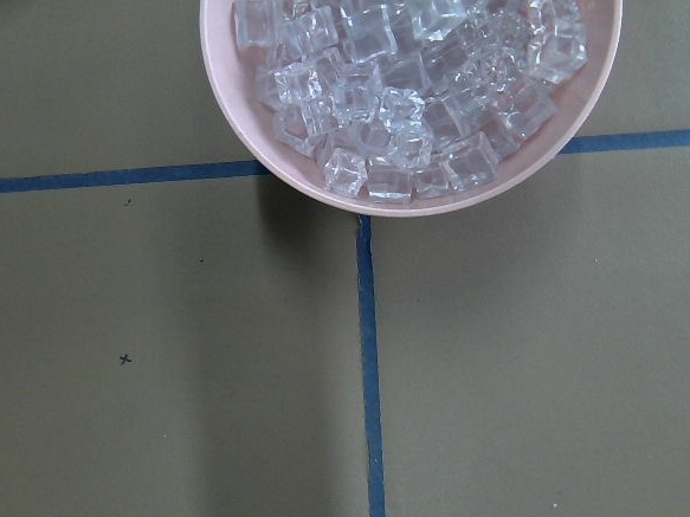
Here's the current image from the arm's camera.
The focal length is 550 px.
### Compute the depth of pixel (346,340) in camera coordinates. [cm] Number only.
36

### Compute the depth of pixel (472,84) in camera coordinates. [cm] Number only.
30

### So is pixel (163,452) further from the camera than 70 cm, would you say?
No

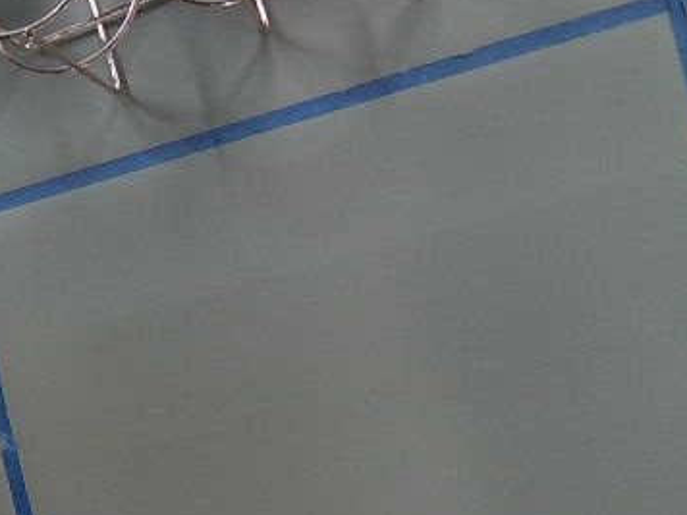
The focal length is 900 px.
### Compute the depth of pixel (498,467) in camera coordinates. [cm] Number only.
46

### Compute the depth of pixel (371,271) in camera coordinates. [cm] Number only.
48

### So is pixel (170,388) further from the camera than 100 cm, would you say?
No

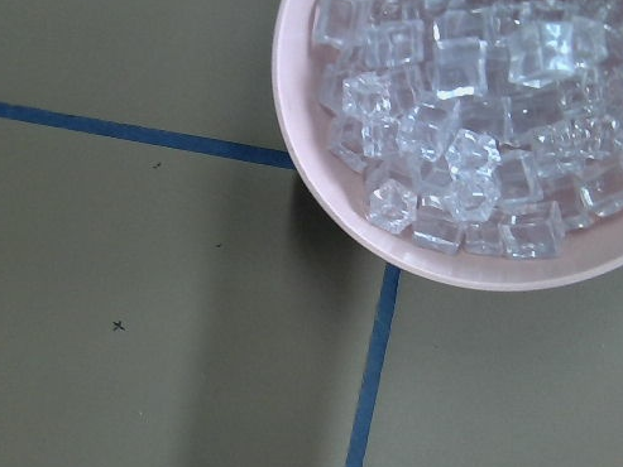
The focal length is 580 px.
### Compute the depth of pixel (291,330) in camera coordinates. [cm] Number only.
36

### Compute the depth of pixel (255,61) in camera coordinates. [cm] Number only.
37

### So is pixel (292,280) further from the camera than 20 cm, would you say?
Yes

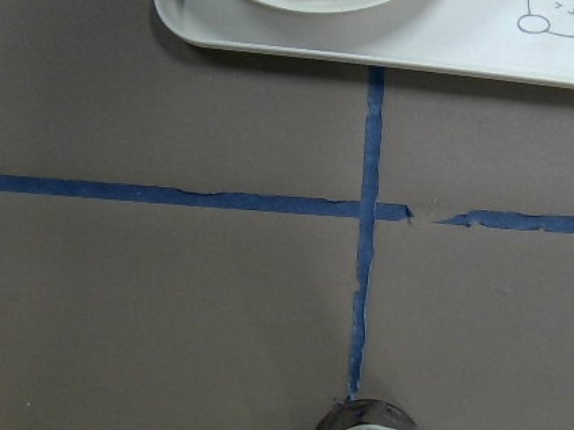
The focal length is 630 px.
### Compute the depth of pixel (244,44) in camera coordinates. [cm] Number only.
38

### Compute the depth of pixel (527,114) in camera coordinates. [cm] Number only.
37

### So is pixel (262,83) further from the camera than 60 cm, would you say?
No

